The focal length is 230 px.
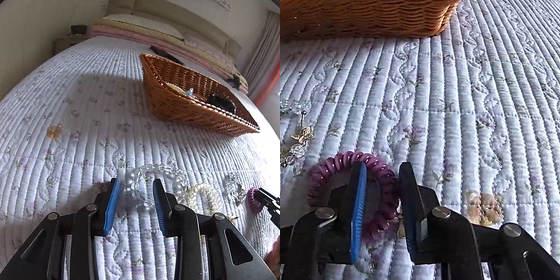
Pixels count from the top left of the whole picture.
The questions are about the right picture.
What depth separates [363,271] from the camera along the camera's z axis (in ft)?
0.33

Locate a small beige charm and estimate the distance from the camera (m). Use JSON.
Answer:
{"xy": [485, 206], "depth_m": 0.122}

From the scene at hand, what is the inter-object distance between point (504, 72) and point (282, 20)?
8.33 inches

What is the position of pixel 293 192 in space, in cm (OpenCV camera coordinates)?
(-7.3, 3.4, 12.1)

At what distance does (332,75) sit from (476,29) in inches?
6.20

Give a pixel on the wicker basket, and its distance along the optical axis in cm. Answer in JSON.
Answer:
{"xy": [345, 8], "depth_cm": 16.4}

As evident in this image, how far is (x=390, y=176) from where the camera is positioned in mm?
124

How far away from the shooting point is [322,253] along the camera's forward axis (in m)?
0.06

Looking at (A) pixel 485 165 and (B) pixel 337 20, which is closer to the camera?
(A) pixel 485 165

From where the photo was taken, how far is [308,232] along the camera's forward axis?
0.07 metres

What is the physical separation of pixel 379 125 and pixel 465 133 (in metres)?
0.06

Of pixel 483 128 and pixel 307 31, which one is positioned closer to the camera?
pixel 483 128

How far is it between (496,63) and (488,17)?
9.3 cm

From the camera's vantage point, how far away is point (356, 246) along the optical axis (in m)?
0.07

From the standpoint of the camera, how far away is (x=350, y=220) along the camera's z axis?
0.08m

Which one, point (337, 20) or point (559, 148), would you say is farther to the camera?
point (337, 20)

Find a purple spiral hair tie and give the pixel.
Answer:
(345,163)

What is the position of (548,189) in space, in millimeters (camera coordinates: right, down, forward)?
(81, 33, 128)

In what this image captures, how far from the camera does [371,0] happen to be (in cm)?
15.1

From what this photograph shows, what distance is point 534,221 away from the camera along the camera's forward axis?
0.12 metres
